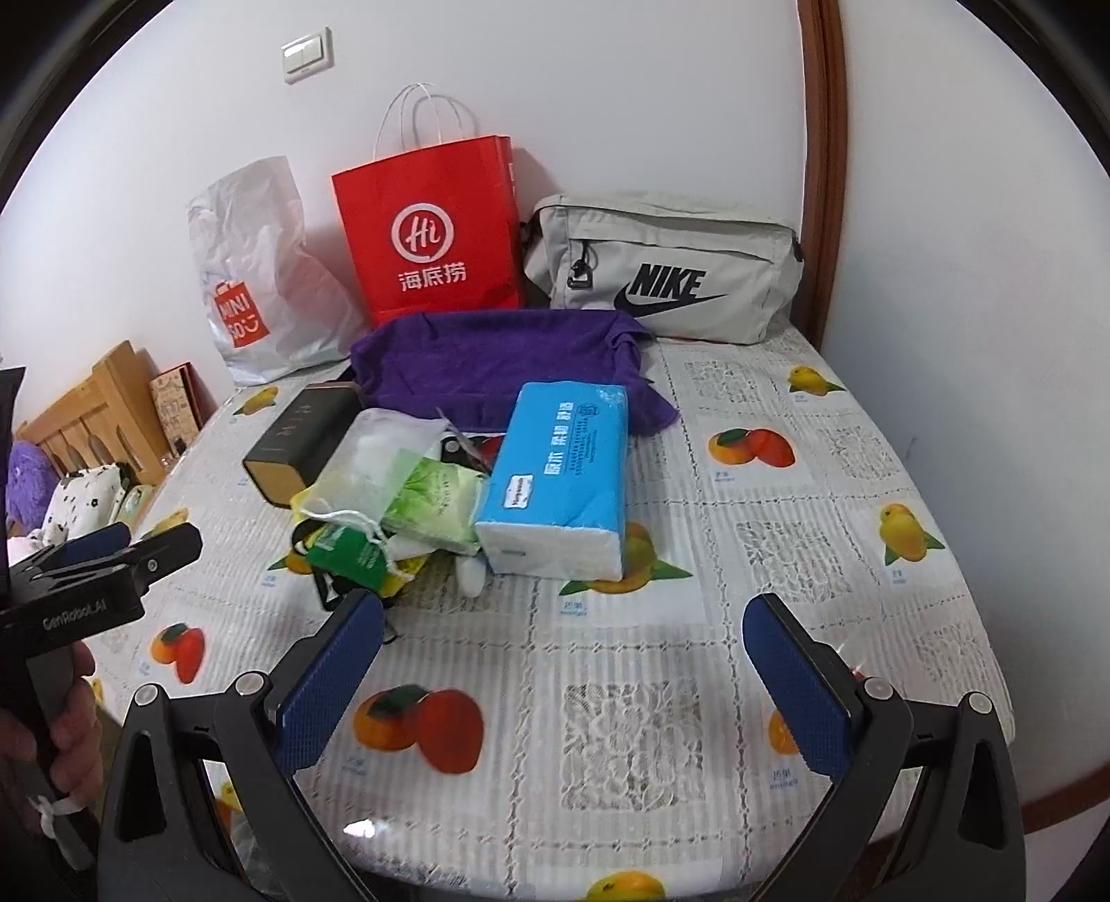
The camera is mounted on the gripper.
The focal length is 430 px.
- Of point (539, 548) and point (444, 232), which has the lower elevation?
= point (539, 548)
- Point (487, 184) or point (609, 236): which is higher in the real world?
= point (487, 184)
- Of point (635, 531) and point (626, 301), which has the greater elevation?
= point (626, 301)
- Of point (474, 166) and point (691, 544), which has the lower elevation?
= point (691, 544)
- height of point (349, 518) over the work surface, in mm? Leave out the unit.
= 63
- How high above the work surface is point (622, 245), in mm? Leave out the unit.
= 123
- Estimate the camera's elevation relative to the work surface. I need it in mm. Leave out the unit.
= 247
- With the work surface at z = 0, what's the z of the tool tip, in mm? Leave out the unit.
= 132
